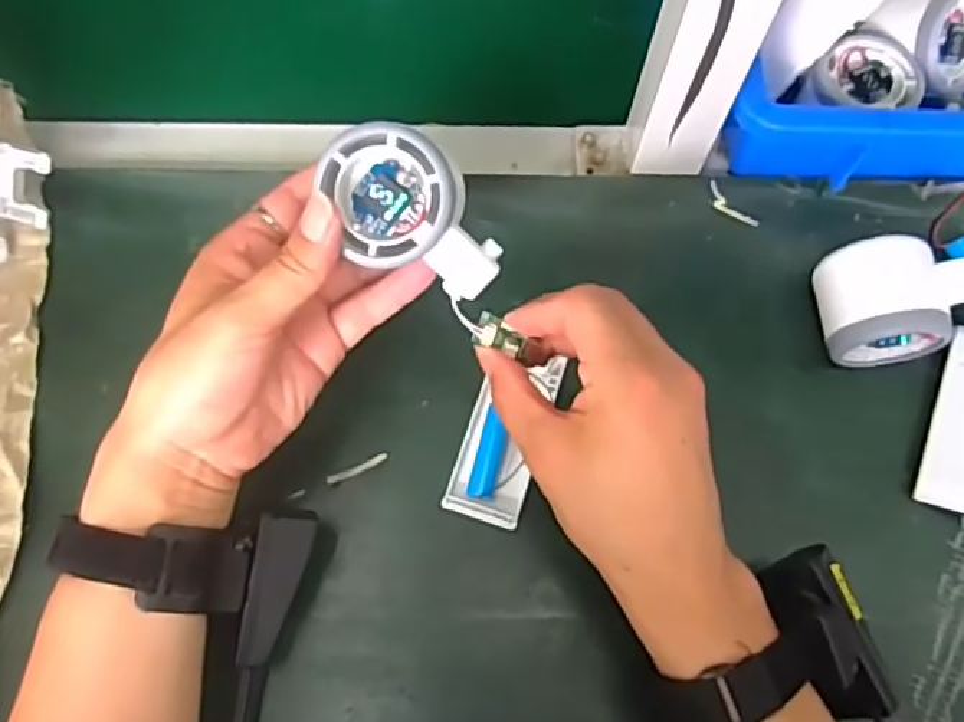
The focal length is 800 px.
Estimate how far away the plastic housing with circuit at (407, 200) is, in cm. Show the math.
Edge pixels: (362, 124), (457, 300)
Physical size ≈ 8.3 cm
Size in the image = √((457 − 362)² + (300 − 124)²) = 200 px
Depth = focal length × physical size ÷ size in the image = 800 × 8.3 ÷ 200 = 33.2 cm
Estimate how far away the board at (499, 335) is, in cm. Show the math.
Edge pixels: (475, 325), (526, 344)
Physical size ≈ 2.5 cm
Size in the image = √((526 − 475)² + (344 − 325)²) = 54 px
Depth = focal length × physical size ÷ size in the image = 800 × 2.5 ÷ 54 = 37.0 cm
